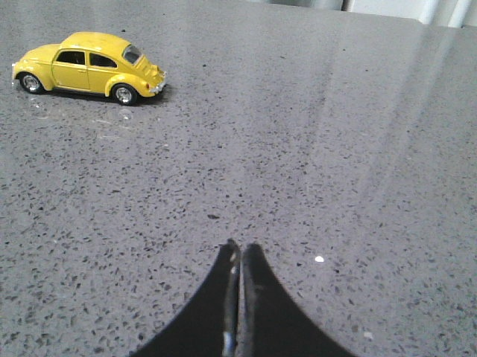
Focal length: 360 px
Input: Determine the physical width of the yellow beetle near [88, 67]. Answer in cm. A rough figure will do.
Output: 4 cm
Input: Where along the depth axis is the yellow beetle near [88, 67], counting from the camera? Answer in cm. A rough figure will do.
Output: 26 cm
